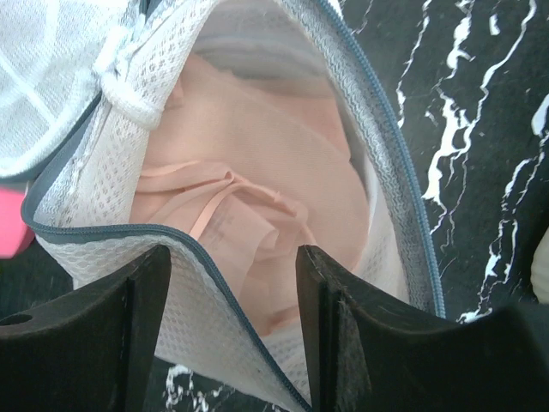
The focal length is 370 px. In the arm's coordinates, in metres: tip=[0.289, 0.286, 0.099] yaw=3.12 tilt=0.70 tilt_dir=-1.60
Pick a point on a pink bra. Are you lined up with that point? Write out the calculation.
Pink bra: pixel (250, 182)
Spot straight below the gripper: (234, 217)
Gap right in the picture ≈ 0.010 m
Gap up in the picture ≈ 0.021 m
Picture right, in the arm's axes = (cos(yaw), sin(yaw)) = (cos(3.12), sin(3.12)) = (-1.000, 0.022)
Picture up, in the arm's axes = (-sin(yaw), cos(yaw)) = (-0.022, -1.000)
Move = gap right × picture right + gap up × picture up = 0.010 × (-1.000, 0.022) + 0.021 × (-0.022, -1.000) = (-0.010, -0.021) m
New position = tip + move = (0.289, 0.286) + (-0.010, -0.021) = (0.279, 0.265) m
Distance to move = √((-0.010)² + (-0.021)²) = 0.023 m
Lined up (within 0.02 m)? 0.023 ≥ 0.02, so no
